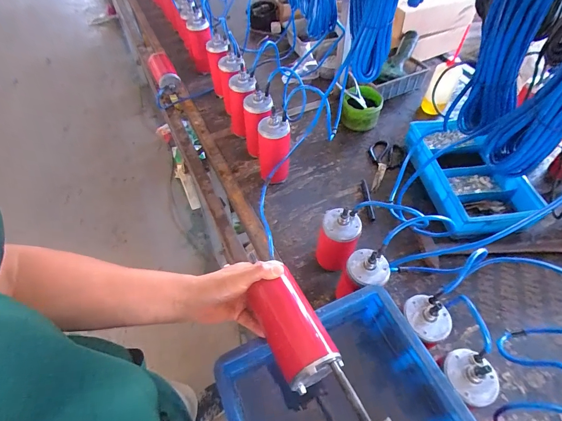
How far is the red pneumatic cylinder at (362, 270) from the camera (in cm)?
59.3
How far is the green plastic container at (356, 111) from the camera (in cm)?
97.8
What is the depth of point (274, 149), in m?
0.771
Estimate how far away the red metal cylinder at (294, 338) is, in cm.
45.0
